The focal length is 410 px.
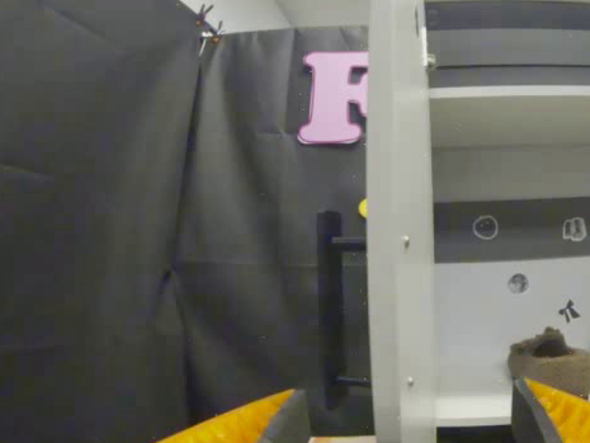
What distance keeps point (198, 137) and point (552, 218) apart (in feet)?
3.528

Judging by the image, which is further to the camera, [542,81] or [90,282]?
[90,282]

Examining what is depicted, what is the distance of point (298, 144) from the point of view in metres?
1.226

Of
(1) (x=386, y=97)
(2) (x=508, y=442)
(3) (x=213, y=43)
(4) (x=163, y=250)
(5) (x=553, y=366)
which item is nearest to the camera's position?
(1) (x=386, y=97)

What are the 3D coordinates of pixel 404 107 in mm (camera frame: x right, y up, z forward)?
(68, 84, 244)

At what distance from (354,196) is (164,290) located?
25.41 inches

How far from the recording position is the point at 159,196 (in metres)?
1.154

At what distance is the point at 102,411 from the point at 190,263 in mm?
598

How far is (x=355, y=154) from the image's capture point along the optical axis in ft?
3.895

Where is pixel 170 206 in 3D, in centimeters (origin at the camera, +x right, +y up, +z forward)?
(-38.5, 4.5, 120.7)

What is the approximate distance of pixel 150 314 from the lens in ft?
3.483

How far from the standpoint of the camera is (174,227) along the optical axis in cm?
122.7

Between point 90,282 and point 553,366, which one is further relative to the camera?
point 90,282

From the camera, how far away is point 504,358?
0.651 m

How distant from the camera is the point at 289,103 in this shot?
4.130 ft

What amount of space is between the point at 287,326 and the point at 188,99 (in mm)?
878

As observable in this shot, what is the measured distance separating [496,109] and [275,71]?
935 mm

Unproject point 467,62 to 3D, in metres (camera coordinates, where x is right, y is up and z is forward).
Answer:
(0.316, 0.345, 0.665)

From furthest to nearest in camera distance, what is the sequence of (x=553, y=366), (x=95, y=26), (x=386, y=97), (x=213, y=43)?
1. (x=213, y=43)
2. (x=95, y=26)
3. (x=553, y=366)
4. (x=386, y=97)

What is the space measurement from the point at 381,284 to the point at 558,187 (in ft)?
2.040

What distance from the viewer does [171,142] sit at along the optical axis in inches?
47.88

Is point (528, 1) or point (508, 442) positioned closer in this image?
point (528, 1)

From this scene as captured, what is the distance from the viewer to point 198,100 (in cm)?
131.3
